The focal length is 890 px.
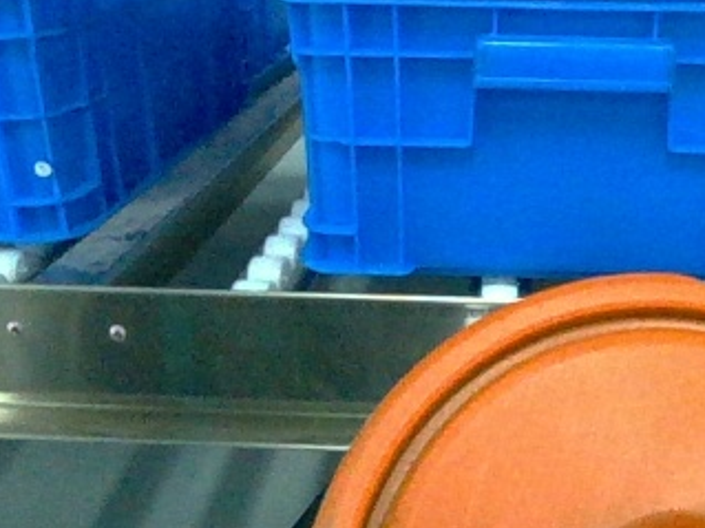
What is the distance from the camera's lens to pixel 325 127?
50.1 cm

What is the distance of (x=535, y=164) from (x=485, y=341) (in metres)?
0.427

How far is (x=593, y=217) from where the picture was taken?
1.615 ft

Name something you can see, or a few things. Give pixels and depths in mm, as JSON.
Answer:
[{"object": "orange cap", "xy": [666, 526], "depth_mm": 69}]

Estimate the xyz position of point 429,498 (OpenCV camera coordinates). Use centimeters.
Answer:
(0.6, 1.9, 7.1)

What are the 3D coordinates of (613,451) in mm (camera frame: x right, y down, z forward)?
(21, 15, 69)

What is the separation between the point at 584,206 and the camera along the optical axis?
1.609 feet

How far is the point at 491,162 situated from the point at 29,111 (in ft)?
0.924

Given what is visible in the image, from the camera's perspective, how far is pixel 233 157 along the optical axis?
2.323 feet

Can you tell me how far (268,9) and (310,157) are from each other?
0.638 metres

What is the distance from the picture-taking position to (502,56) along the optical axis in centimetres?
44.6

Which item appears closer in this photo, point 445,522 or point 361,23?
point 445,522

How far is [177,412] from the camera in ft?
1.714

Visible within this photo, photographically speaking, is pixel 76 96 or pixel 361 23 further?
pixel 76 96

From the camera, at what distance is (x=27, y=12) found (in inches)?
21.07

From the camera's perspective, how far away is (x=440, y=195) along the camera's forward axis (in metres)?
0.502

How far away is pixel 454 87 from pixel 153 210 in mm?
229

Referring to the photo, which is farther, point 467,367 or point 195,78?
point 195,78
